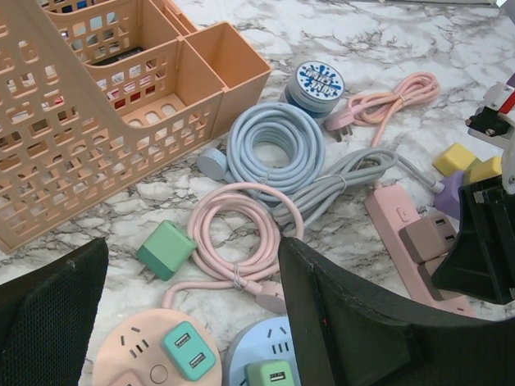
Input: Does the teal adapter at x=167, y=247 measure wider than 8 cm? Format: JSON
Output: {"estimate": false}
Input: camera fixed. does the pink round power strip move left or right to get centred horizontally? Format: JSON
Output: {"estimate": "right"}
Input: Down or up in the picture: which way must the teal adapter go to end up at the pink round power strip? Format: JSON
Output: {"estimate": "down"}
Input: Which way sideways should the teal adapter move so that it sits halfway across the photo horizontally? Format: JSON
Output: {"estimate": "right"}
